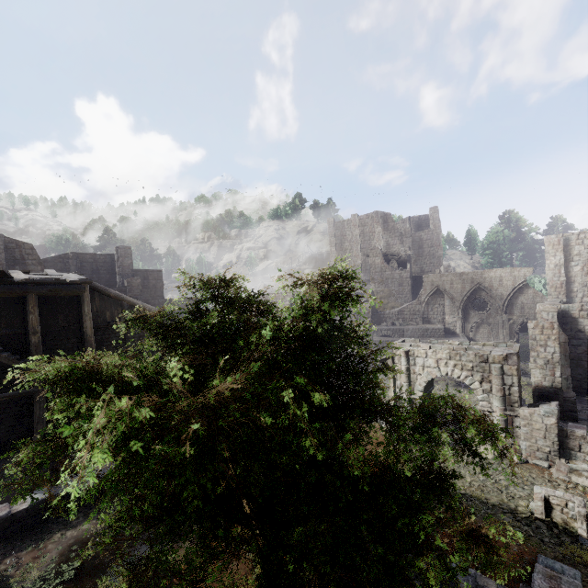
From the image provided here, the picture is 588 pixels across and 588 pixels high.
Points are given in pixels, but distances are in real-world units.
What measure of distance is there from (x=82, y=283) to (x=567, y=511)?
23158 millimetres

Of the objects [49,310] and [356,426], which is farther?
[49,310]

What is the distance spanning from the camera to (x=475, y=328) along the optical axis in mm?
32469

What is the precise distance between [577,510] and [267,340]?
41.4ft

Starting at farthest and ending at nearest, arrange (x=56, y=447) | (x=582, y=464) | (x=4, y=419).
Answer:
(x=4, y=419) → (x=582, y=464) → (x=56, y=447)

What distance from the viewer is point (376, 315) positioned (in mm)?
37406

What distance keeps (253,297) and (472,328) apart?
3253cm

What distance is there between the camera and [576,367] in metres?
19.8

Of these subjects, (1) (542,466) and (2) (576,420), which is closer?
(1) (542,466)

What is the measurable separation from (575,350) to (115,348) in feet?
101

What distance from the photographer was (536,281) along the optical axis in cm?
4203

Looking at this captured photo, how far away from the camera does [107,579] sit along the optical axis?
8.32 meters

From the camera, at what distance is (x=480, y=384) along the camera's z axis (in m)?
15.0

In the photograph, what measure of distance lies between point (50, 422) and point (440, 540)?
2034 centimetres

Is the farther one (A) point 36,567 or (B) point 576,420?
(B) point 576,420

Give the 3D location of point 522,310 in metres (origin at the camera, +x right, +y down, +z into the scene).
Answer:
(23.08, 1.63, 29.72)

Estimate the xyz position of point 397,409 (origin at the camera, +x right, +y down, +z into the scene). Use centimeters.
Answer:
(156, 174, 444)

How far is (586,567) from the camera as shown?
8.22 m

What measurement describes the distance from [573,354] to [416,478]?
75.1ft

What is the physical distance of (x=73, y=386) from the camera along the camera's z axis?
4496 millimetres

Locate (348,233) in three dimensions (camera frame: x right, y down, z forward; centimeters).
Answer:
(1092, -1202, 5872)

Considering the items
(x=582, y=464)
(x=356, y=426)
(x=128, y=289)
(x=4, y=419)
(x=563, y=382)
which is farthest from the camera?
(x=128, y=289)

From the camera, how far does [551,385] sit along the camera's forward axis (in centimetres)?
1647
